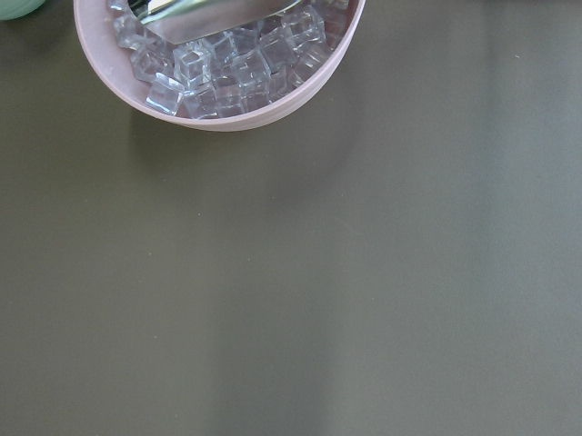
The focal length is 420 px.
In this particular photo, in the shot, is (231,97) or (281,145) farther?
(281,145)

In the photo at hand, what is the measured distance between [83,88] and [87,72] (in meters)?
0.02

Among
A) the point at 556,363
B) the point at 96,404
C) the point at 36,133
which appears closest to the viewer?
the point at 556,363

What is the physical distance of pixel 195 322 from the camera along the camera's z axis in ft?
1.14

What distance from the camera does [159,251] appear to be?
1.176ft

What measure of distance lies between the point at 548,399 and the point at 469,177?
0.17 m

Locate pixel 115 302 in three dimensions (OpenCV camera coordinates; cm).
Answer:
(-15.0, 7.4, 35.9)

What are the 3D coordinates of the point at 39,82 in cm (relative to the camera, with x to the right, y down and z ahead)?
(-23.6, -12.6, 39.3)

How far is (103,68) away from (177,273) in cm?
16.7

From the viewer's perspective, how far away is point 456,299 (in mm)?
321

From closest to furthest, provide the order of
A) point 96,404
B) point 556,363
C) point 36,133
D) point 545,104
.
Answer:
point 556,363 < point 545,104 < point 96,404 < point 36,133

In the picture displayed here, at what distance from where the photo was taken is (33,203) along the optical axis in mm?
380

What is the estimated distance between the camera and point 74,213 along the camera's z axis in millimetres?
373

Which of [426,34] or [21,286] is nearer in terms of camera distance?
[426,34]

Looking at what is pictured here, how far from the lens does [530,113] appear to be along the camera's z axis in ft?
1.07

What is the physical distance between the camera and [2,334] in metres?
0.37

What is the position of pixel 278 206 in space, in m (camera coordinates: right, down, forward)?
(-0.011, -0.008, 0.348)

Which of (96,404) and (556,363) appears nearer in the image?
(556,363)

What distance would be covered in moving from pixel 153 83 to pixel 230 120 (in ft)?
0.29

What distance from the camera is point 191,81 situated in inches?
12.30

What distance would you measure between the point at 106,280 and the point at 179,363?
0.10 metres

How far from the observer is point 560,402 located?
0.994 ft

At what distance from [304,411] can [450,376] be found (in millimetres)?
115
